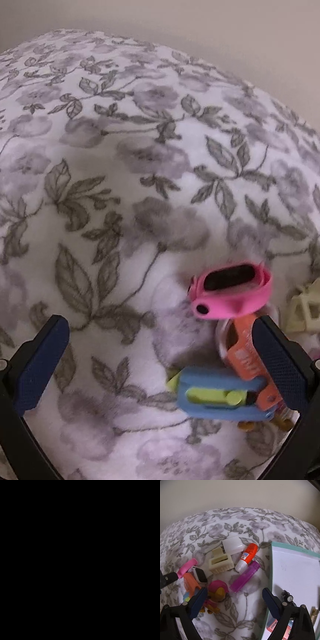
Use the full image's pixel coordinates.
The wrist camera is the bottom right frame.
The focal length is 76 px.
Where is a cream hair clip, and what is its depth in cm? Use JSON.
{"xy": [220, 562], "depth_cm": 15.0}
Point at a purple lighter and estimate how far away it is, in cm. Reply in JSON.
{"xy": [245, 577], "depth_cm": 15.2}
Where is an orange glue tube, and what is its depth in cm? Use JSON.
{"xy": [247, 556], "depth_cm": 15.9}
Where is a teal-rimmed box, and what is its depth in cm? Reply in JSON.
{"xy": [271, 568], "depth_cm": 13.5}
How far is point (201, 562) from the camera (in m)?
0.19
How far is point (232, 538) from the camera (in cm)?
17.8
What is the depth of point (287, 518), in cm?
22.9
